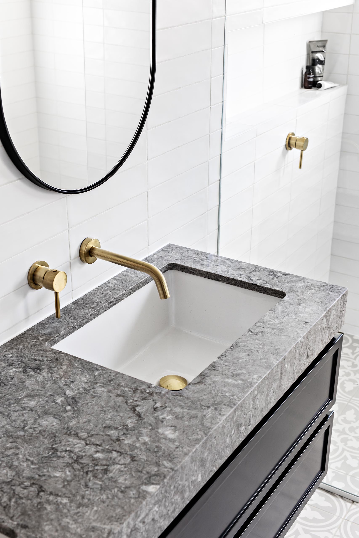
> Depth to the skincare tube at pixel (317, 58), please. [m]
Around 2.291 m.
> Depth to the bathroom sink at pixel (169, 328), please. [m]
Around 2.050 m.
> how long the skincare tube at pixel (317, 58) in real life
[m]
Around 0.118 m.
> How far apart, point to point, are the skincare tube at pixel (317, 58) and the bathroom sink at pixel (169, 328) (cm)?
Around 81.5 cm.
